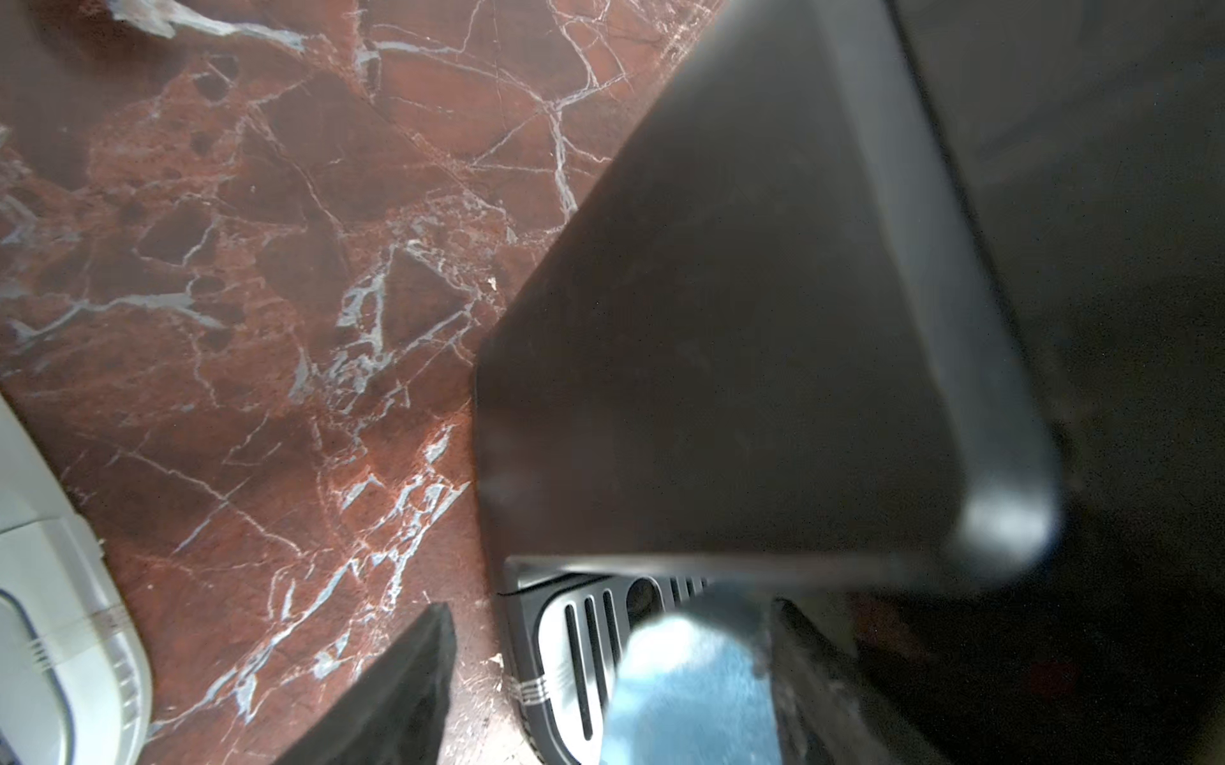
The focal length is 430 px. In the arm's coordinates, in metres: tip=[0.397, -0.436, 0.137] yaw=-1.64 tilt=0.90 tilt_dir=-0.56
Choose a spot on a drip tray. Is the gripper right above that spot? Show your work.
Drip tray: at (568, 623)
Going straight down, the gripper lands at: (479, 572)
Gap right in the picture ≈ 0.027 m
Gap up in the picture ≈ -0.016 m
Picture right, in the arm's axes = (cos(yaw), sin(yaw)) = (cos(-1.64), sin(-1.64)) = (-0.069, -0.998)
Picture up, in the arm's axes = (-sin(yaw), cos(yaw)) = (0.998, -0.069)
Move = gap right × picture right + gap up × picture up = 0.027 × (-0.069, -0.998) + (-0.016) × (0.998, -0.069) = (-0.018, -0.026) m
Target = tip + move = (0.397, -0.436) + (-0.018, -0.026) = (0.379, -0.462) m
Length of the move = √((-0.018)² + (-0.026)²) = 0.032 m
Lined up (within 0.02 m)? 0.032 ≥ 0.02, so no
